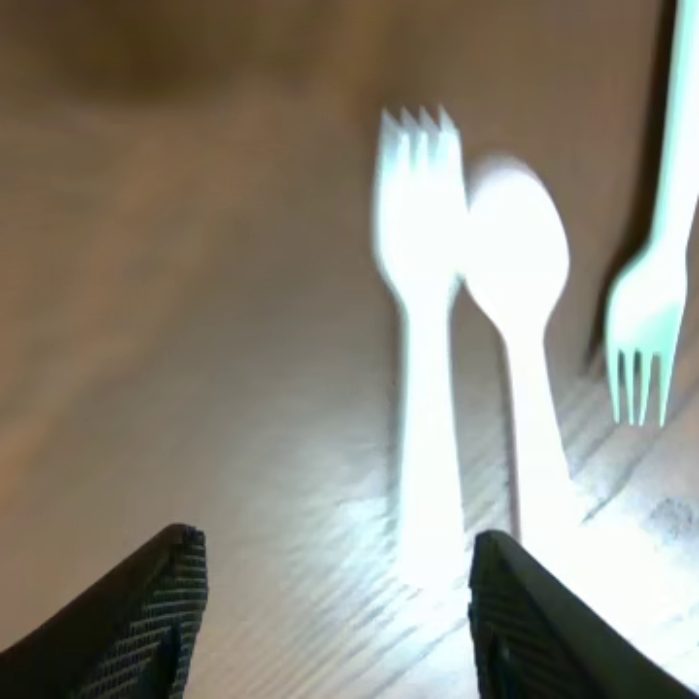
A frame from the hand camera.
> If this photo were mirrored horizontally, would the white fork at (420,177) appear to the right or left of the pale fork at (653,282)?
right
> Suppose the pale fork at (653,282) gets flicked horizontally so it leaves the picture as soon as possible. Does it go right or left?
right
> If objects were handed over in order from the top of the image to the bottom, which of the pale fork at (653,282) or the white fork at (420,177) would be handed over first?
the white fork
